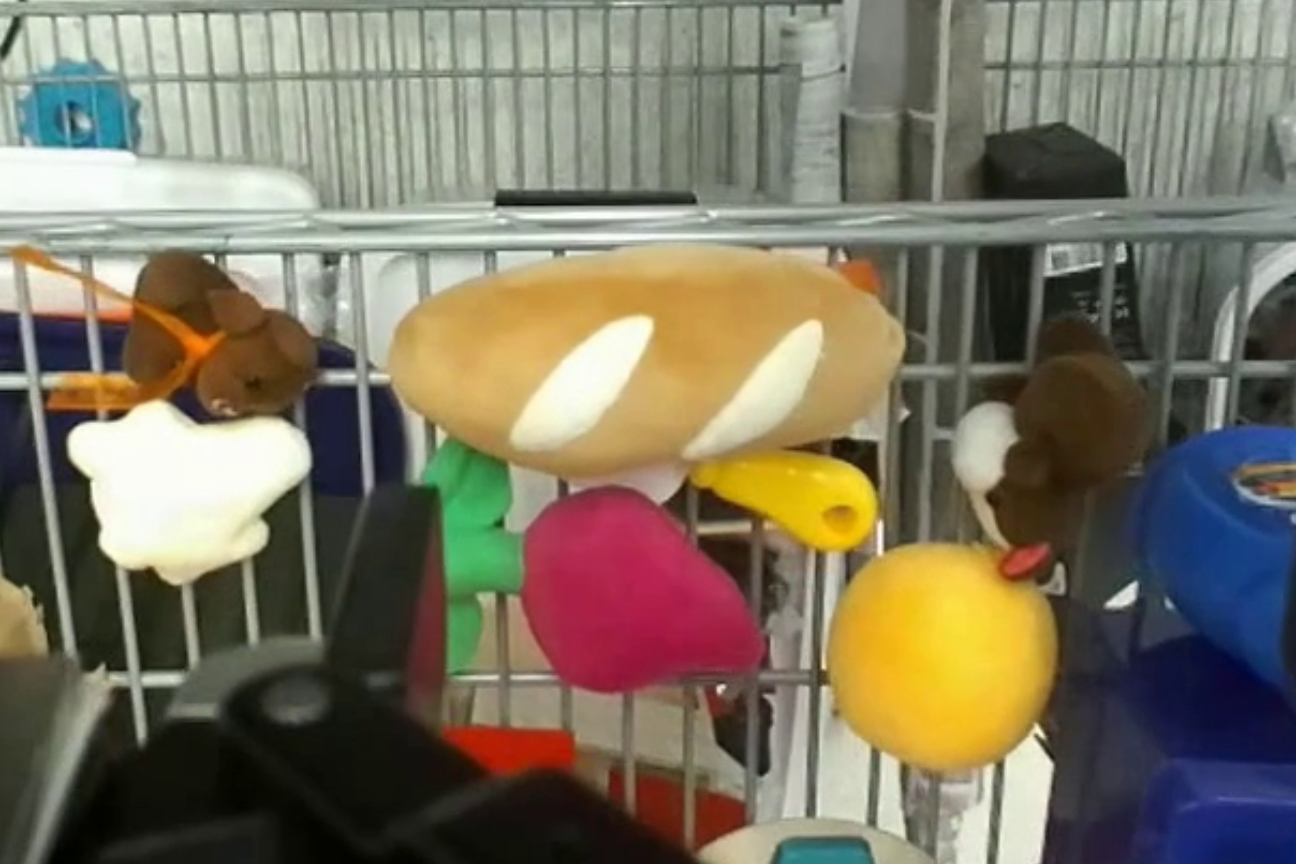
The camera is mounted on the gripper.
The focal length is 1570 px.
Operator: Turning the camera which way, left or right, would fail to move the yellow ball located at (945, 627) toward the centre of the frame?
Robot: Left
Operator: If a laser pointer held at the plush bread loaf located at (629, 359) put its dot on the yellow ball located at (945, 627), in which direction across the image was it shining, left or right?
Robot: Right
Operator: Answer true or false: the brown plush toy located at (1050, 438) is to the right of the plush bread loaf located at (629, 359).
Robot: True
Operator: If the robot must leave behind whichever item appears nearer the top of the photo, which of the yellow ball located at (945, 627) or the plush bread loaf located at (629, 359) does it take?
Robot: The yellow ball
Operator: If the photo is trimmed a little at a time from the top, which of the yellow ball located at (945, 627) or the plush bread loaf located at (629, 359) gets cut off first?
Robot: The plush bread loaf
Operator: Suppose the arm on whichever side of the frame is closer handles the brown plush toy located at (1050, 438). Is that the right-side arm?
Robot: Yes
